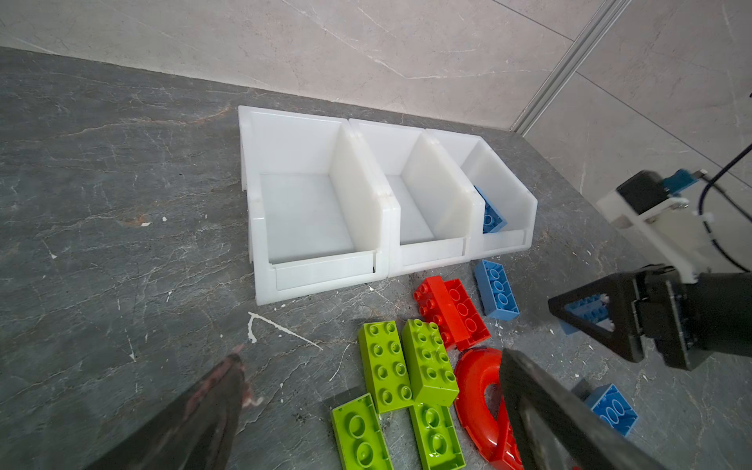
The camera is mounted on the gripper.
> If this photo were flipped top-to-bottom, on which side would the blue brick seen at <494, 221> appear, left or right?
right
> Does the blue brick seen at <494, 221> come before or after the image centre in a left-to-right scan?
after
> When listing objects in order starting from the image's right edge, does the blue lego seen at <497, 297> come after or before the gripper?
before
